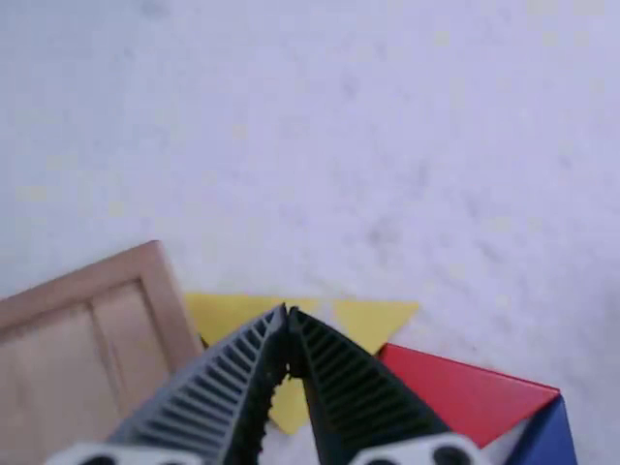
[request] So is the square wooden tray at pixel <88, 334> further from the camera than 7 centimetres, would you say? (Y/N)
[reply] Y.
[request] camera to the red triangle at pixel <465, 392> distance pls
A rough figure will do.
[reply] 17 centimetres.
[request] how far away is the yellow triangle at pixel <373, 321> from the camera in this shot
A rough figure will do.
[reply] 17 centimetres.
[request] Say the depth of the surface at <105, 136>. A rough figure will do.
[reply] 18 centimetres.
[request] Please tell me the depth of the surface at <355, 448> as seen from the camera. A rough figure will do.
[reply] 8 centimetres.
[request] Give me the depth of the surface at <614, 130>. A rough figure will do.
[reply] 19 centimetres.
